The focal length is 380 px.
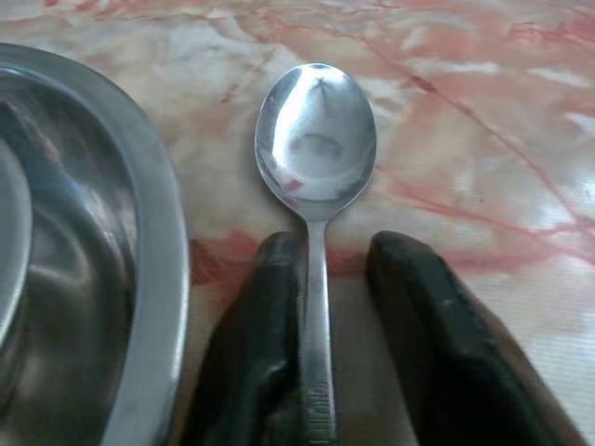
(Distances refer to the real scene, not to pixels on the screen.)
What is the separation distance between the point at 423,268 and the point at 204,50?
15.6 centimetres

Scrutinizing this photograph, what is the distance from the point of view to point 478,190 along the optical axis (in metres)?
0.124

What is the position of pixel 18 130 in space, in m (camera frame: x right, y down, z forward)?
(-0.077, -0.024, 0.105)

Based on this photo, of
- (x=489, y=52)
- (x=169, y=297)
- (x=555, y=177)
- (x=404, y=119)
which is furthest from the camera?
(x=489, y=52)

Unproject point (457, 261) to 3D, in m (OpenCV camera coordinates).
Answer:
(0.047, 0.013, 0.109)

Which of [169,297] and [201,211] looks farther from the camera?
[201,211]

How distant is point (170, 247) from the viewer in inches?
2.67

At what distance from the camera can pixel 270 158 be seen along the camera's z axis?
13.6 cm

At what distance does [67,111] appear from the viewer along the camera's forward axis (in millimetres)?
98

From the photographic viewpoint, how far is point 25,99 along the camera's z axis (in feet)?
0.336

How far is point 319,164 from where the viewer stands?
5.36 inches

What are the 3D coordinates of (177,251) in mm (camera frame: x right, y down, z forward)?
(-21, 6, 68)

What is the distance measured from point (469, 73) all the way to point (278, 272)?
13.3 cm

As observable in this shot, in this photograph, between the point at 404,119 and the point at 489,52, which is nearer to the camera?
the point at 404,119

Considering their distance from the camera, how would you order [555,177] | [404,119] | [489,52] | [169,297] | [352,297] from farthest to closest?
[489,52], [404,119], [555,177], [352,297], [169,297]

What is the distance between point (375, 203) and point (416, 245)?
0.098ft

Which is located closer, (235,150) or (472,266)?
(472,266)

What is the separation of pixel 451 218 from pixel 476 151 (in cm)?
3.2

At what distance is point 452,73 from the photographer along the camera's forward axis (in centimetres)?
16.1

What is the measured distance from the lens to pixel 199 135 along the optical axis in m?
0.147

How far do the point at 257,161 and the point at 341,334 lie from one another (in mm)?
65

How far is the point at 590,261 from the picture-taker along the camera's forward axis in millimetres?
107

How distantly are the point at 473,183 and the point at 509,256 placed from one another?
0.028 m
